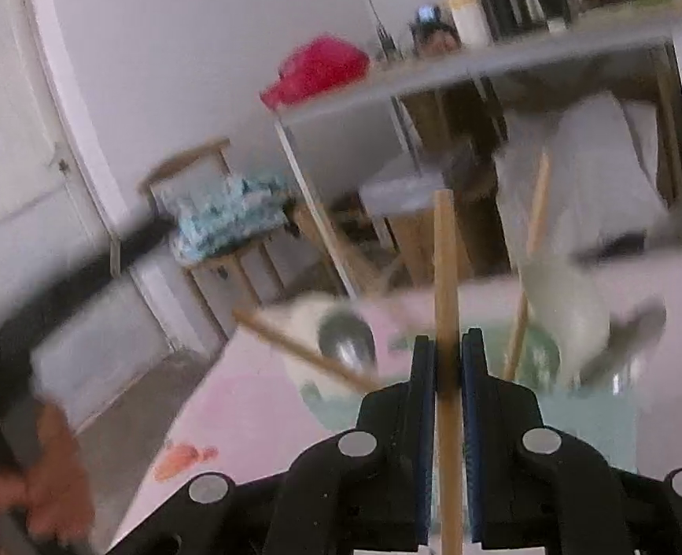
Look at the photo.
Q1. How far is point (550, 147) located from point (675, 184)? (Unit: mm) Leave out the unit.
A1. 445

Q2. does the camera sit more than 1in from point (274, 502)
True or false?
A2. true

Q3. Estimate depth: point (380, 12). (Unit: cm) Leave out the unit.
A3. 236

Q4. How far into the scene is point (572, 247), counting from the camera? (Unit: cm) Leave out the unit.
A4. 141

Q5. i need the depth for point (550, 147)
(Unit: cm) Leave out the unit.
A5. 133

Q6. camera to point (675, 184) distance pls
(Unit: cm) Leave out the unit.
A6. 125

